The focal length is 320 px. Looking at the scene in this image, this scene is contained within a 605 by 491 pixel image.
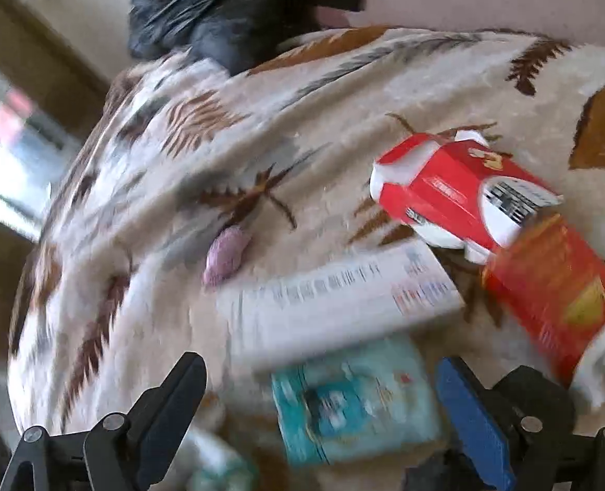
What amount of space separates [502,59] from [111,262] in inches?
16.83

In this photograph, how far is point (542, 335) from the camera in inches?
4.17

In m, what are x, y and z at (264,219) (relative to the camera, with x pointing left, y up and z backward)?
(0.028, 0.019, -0.230)

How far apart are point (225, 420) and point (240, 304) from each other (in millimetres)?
77

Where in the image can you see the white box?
(341, 302)

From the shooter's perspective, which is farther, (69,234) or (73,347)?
(69,234)

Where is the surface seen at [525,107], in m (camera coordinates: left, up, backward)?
(-0.162, 0.106, -0.178)

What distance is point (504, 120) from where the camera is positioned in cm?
18.2

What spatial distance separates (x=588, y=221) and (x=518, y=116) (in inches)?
3.71

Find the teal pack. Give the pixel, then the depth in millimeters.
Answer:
(357,410), 130 millimeters

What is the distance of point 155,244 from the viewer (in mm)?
280

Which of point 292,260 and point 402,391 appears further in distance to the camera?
point 292,260

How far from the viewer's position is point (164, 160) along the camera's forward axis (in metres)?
0.366

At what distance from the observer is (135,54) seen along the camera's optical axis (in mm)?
540

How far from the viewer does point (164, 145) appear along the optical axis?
0.382m

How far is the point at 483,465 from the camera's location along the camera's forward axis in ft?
0.196

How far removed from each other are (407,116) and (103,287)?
12.86 inches

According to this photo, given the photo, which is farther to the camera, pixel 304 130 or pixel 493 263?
pixel 304 130

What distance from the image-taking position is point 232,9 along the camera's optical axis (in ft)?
1.018
